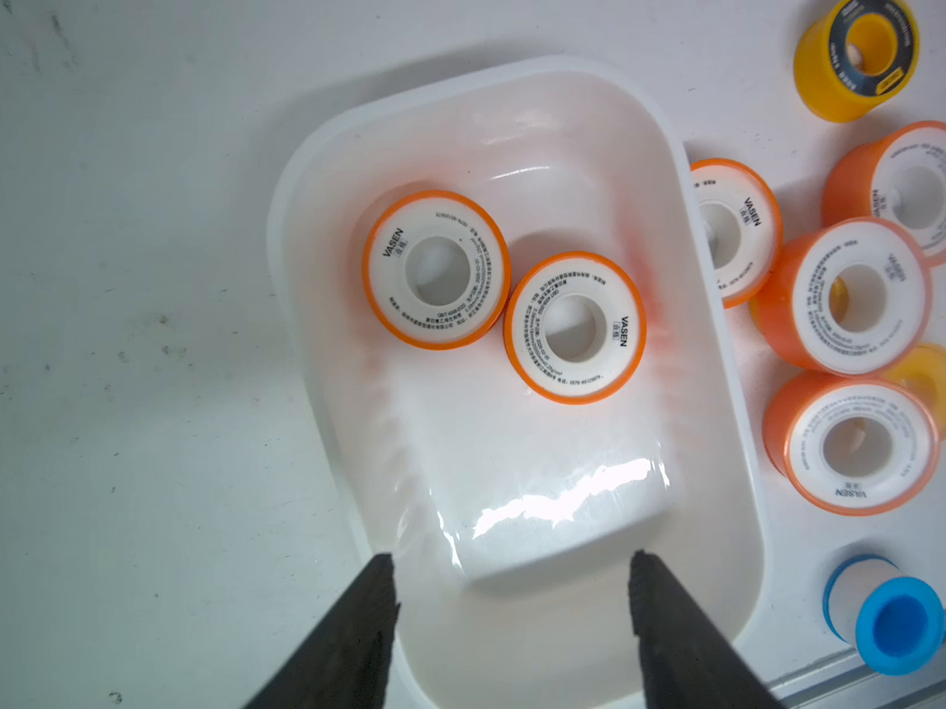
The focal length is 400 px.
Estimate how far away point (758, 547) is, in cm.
17.2
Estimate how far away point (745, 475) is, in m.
0.170
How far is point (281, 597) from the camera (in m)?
0.218
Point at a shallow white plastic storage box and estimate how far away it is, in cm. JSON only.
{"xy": [518, 466], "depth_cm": 22.1}
